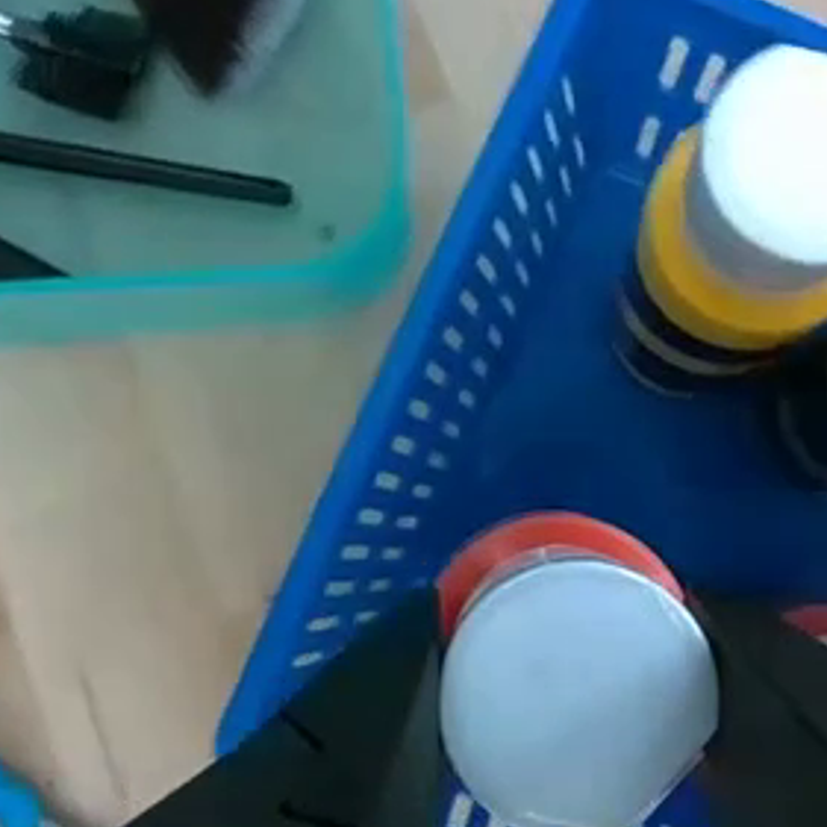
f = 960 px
Input: Not the length, the width: how wide is the white cap near (578,687)? Report lengths in cm.
Output: 2.5 cm
